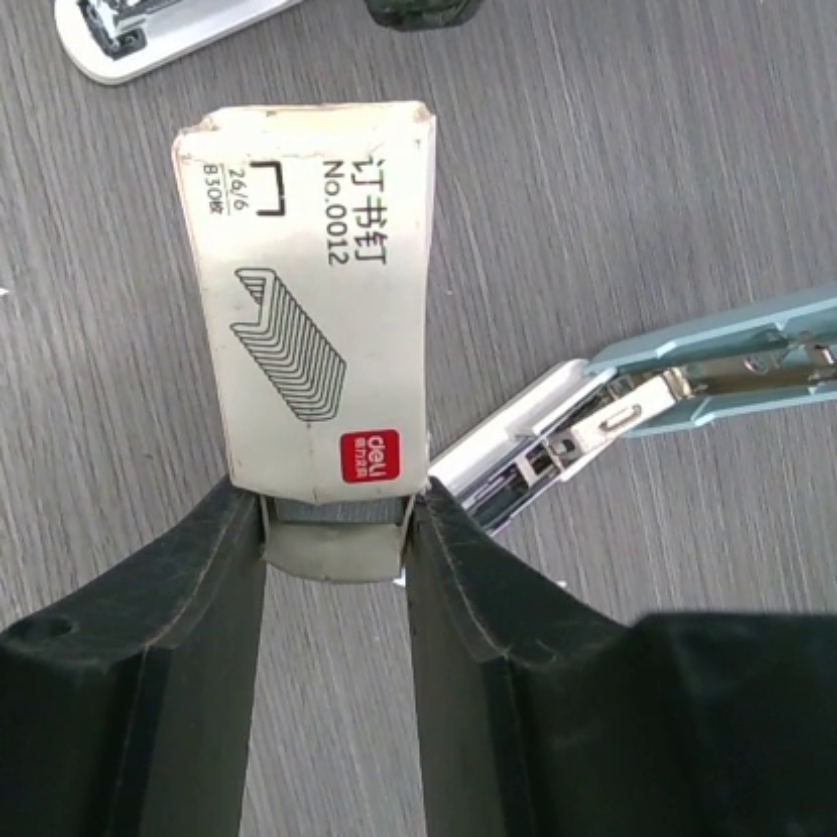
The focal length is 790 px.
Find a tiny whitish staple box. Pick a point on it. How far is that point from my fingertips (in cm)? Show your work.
Where the fingertips would meet: at (335, 488), depth ~ 14.9 cm
Tiny whitish staple box: at (303, 200), depth ~ 9.7 cm
Ahead = object depth - fingertip depth = 9.7 - 14.9 = -5.2 cm
Right of the fingertips ~ -0.3 cm
Down from the fingertips ~ -4.1 cm
Total distance = sqrt(ahead**2 + right**2 + down**2) = sqrt((-5.2)**2 + (-0.3)**2 + (-4.1)**2) = 6.6 cm
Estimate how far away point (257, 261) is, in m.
0.100
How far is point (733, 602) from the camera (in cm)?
31.2
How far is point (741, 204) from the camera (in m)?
0.316
